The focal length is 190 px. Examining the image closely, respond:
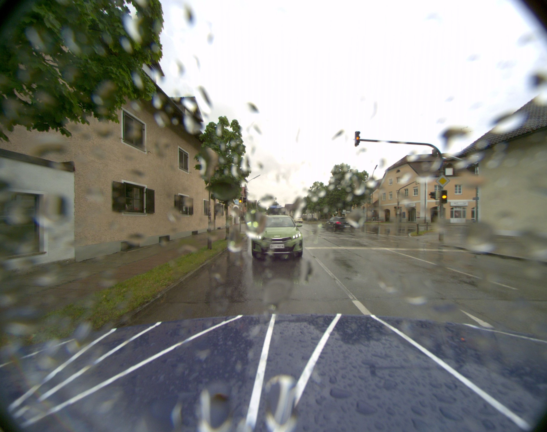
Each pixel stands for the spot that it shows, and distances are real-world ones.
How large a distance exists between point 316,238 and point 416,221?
111 feet

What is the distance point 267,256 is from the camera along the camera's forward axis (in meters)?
6.36

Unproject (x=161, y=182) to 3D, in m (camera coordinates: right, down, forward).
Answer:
(-5.93, -1.84, 10.06)

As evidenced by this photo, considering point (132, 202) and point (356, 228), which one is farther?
point (356, 228)

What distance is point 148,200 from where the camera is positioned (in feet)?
29.8

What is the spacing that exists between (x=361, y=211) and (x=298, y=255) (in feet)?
173

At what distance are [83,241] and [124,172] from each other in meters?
3.04

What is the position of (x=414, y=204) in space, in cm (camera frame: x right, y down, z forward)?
(2524, -242, 3462)

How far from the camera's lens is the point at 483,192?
550 inches

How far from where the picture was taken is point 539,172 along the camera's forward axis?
10.9 m

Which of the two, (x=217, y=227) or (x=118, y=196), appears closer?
(x=118, y=196)

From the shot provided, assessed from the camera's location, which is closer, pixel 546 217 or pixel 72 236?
pixel 72 236

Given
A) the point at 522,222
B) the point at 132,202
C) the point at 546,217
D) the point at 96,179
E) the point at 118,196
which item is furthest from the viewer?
the point at 522,222

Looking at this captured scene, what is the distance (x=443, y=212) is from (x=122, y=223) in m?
43.4

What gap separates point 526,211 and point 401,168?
30146mm

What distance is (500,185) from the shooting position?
12.8 m

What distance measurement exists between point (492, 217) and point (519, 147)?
455cm

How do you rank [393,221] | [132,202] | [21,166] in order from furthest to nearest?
[393,221] > [132,202] > [21,166]

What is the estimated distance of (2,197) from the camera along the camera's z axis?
4329 millimetres

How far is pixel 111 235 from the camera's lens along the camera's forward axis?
7.18 meters

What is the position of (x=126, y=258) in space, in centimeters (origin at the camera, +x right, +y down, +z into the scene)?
(-544, 149, 707)

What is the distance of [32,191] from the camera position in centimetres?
493

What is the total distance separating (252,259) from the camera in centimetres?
664
